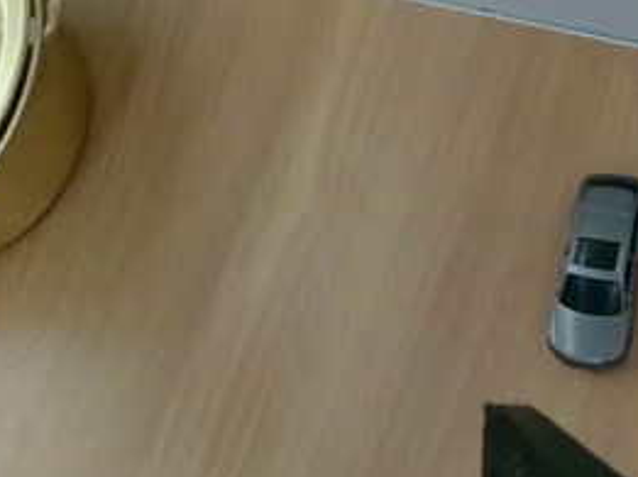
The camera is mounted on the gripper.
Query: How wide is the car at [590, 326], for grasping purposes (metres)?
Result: From the image, the width of the car at [590, 326] is estimated at 0.024 m.
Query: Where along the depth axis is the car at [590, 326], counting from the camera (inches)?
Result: The car at [590, 326] lies at roughly 12.2 in from the camera.
